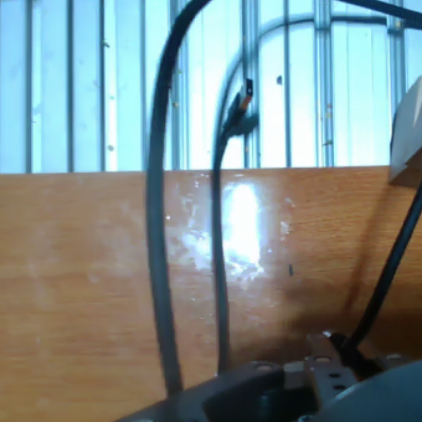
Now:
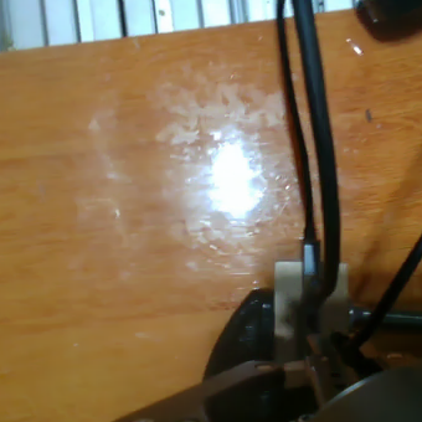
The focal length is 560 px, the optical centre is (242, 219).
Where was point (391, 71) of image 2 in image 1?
[316, 229]
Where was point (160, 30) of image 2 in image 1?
[105, 168]
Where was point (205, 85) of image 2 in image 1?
[140, 224]
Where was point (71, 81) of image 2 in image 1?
[15, 208]
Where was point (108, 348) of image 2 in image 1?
out of view
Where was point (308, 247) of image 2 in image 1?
hidden
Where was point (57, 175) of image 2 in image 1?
out of view
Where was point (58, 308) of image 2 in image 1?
out of view
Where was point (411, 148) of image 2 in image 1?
[327, 304]
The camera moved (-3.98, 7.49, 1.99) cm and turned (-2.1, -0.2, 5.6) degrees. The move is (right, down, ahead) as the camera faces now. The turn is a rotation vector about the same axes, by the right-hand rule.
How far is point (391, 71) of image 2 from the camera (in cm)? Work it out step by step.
Same point in image 1: (316, 229)
Lens distortion: small
Corrected for the turn = (316, 229) rotated by (2.1, 0.2, -5.6) degrees = (318, 201)
Disparity in y = 201 − 71 = 130 px
Pixels from centre = 201 − 219 = -18 px
Depth = (focal length × move down − pixels from centre × move ahead) ÷ disparity = (560 × 7.49 − (-18) × 1.99) ÷ 130 = (4194.4 − (-35.82)) ÷ 130 = 4230.22 ÷ 130 = 32.5 cm
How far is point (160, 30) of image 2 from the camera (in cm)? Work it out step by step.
Same point in image 1: (105, 168)
Lens distortion: small
Corrected for the turn = (105, 168) rotated by (2.1, 0.2, -5.6) degrees = (101, 161)
Disparity in y = 161 − 30 = 131 px
Pixels from centre = 161 − 219 = -58 px
Depth = (focal length × move down − pixels from centre × move ahead) ÷ disparity = (560 × 7.49 − (-58) × 1.99) ÷ 131 = (4194.4 − (-115.42)) ÷ 131 = 4309.82 ÷ 131 = 32.9 cm
